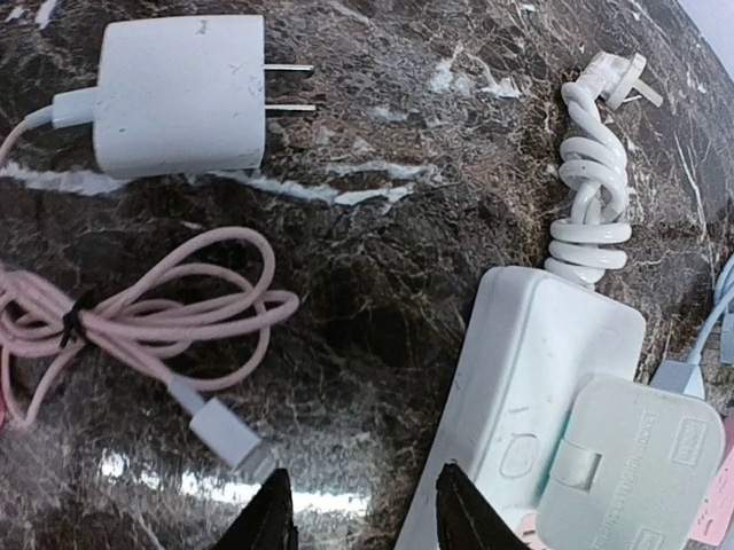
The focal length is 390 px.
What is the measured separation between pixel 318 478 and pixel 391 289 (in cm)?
7.1

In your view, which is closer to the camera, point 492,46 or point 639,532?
point 639,532

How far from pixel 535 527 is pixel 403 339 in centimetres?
9.5

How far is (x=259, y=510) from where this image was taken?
71 millimetres

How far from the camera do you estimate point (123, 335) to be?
81mm

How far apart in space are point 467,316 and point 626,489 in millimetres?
84

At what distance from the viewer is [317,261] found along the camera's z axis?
12.0 cm

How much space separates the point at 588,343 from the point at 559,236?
0.140ft

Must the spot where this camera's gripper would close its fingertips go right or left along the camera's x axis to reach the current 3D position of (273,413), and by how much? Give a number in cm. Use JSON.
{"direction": "left", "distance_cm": 2.9}

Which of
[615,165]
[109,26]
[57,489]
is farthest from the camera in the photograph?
[615,165]

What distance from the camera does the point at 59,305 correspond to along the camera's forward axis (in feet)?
0.256

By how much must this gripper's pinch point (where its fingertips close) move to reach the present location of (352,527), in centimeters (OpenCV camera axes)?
(-0.4, 4.2, 3.7)

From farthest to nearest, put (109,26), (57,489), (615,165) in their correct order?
(615,165) > (57,489) > (109,26)

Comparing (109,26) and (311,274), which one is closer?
(109,26)

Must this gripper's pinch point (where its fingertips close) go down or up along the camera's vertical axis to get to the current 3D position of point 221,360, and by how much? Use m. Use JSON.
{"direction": "up", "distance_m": 0.029}

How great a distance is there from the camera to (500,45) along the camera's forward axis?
5.49 inches

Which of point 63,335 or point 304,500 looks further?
point 304,500

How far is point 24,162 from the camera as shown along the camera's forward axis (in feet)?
0.289

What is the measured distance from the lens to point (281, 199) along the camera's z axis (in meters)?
0.116

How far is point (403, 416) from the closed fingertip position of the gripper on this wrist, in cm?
4.3

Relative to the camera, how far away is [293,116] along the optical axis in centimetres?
11.5

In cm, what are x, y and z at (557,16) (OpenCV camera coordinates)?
(10.2, -13.2, 15.1)

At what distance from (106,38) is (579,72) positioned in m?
0.198

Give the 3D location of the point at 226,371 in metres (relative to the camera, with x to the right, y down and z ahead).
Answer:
(-0.040, 0.029, 0.113)

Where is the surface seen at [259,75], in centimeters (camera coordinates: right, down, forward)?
(-2.4, -4.9, 8.5)

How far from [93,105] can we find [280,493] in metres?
0.108

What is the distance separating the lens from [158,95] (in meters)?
0.077
